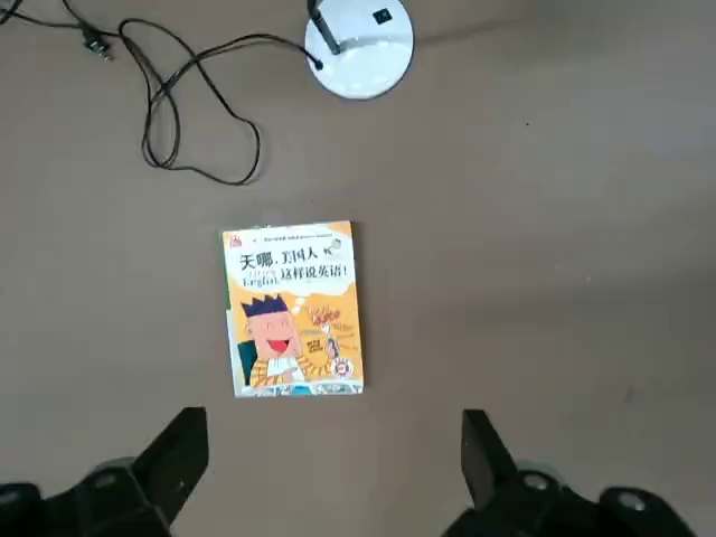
I need to know: is point [609, 281] nearer the camera than point [99, 472] is? (yes/no) No.
What's the depth of point [29, 215] in this frame, in centimeters? 62.6
depth from camera for point [8, 248]
Answer in centimeters. 63.4
How far is point [545, 162] from where the picture was taken, in centimeters? 57.4
What depth does the camera see point [234, 262] at, in centimeters? 59.0
In three-dimensional space, how far apart are point [545, 162] and point [233, 189], in centimeters? 42.5
Could you estimate how far point [233, 189] is from the camera, in centimeters? 60.5
Distance, point [29, 215] to point [609, 281], in centimeters? 82.7
